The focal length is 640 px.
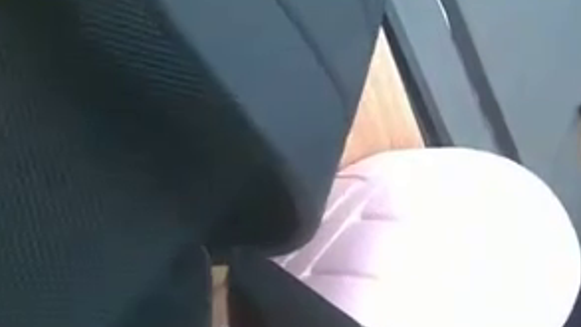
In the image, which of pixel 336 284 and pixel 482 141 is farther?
pixel 482 141

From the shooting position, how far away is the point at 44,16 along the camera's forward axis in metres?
0.106

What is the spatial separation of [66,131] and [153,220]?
0.026 meters

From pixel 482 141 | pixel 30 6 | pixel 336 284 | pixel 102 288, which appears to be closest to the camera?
pixel 30 6

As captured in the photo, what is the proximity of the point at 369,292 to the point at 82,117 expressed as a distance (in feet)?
0.263

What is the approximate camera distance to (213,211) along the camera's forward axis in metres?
0.132

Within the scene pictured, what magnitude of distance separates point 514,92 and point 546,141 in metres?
0.228

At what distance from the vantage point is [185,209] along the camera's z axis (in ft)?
0.430

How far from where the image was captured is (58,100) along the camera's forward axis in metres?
0.114

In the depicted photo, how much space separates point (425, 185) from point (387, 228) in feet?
0.081

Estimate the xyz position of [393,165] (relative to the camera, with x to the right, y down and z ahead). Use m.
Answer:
(0.029, 0.001, 0.197)

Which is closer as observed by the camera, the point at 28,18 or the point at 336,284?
the point at 28,18

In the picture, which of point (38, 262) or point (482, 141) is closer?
point (38, 262)

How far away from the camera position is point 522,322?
19.1cm

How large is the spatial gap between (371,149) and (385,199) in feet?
0.135

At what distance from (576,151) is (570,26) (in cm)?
39.2

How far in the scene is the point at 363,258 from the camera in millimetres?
164

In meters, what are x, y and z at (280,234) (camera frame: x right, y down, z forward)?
(-0.003, 0.015, 0.136)

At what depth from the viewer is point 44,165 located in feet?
0.378

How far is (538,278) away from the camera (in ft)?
0.677

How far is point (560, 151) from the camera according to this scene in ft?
7.118

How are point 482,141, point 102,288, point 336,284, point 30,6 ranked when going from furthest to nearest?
point 482,141 → point 336,284 → point 102,288 → point 30,6

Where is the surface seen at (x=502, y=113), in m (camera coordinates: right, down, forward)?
(0.579, -0.139, 1.948)
